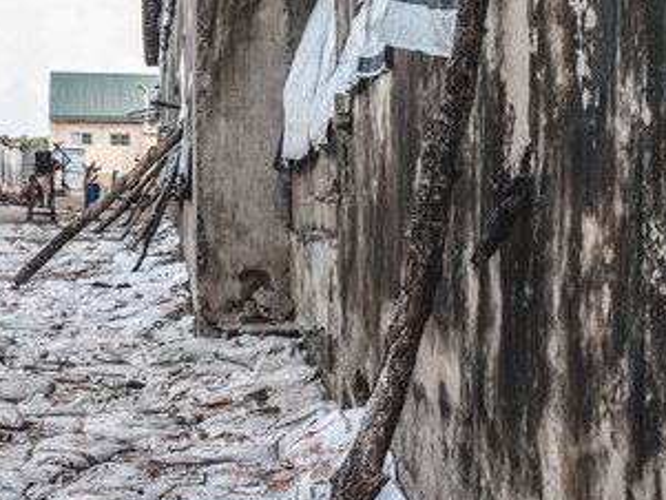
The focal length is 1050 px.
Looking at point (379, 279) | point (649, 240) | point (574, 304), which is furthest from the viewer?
point (379, 279)

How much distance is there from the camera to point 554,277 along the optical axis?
8.86ft

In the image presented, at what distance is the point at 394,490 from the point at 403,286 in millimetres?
1748

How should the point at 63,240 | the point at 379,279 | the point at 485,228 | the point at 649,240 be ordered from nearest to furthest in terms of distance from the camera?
1. the point at 649,240
2. the point at 485,228
3. the point at 379,279
4. the point at 63,240

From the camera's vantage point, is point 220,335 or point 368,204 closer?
point 368,204

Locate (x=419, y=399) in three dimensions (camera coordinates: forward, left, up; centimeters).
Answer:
(433, -34, -60)

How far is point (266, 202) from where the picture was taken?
29.6 ft

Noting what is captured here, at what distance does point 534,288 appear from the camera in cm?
287

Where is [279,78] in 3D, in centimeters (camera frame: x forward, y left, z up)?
(901, 46, 146)

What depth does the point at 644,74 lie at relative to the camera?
2166 mm

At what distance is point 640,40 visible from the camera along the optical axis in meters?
2.19

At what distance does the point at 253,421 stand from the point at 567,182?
13.8ft

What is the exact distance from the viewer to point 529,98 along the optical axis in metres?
2.95

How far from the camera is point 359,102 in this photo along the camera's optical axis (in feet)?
18.9

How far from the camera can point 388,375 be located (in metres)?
2.97

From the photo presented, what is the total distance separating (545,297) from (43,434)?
4.34 metres

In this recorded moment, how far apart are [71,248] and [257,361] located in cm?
751

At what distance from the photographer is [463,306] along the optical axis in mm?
3625

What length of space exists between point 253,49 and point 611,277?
6.93m

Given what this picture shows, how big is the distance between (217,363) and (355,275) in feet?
7.91

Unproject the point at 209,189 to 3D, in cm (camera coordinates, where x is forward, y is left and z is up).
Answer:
(890, 105, 52)

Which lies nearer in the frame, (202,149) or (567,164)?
(567,164)

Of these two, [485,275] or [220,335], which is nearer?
[485,275]
